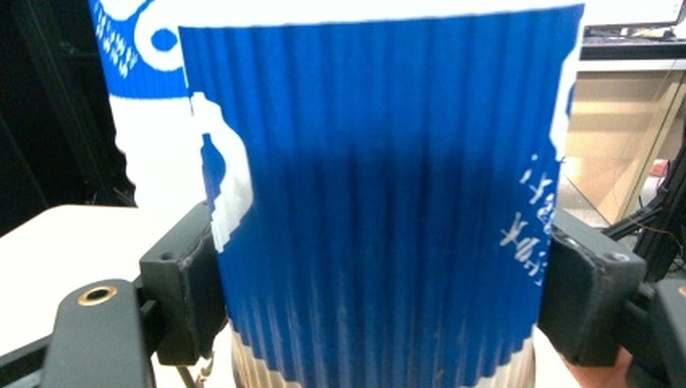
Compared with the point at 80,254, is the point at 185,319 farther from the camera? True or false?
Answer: false
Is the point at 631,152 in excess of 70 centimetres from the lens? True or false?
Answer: true
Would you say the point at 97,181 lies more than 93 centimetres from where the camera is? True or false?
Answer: true
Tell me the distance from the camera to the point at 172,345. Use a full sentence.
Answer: In this image, the depth of the point at 172,345 is roughly 7.1 centimetres.
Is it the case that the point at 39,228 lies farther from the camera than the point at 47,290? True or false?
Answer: true
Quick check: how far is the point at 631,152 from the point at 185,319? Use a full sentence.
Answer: The actual distance between the point at 631,152 and the point at 185,319 is close to 187.9 centimetres.
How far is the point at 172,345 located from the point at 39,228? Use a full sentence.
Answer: From the point at 172,345 to the point at 39,228 it is 60.2 centimetres.
